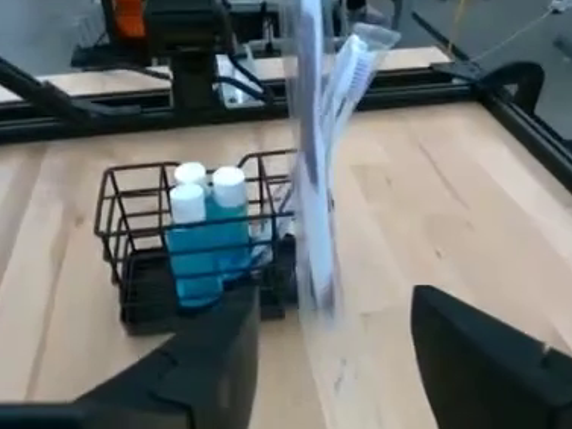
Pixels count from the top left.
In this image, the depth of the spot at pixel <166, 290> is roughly 37.6 centimetres.
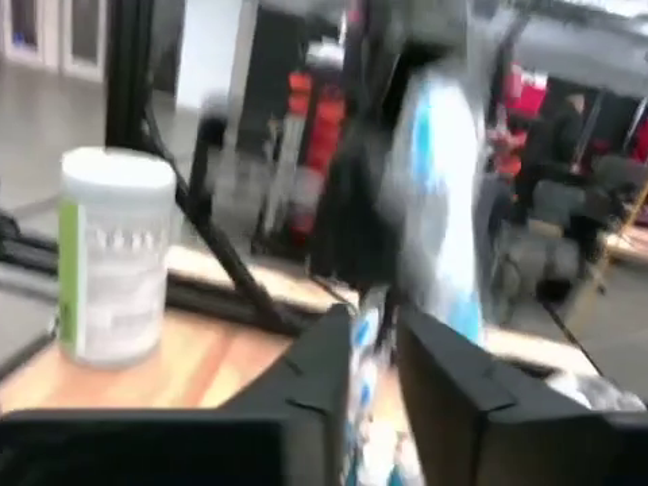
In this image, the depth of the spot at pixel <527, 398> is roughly 6.0 centimetres.
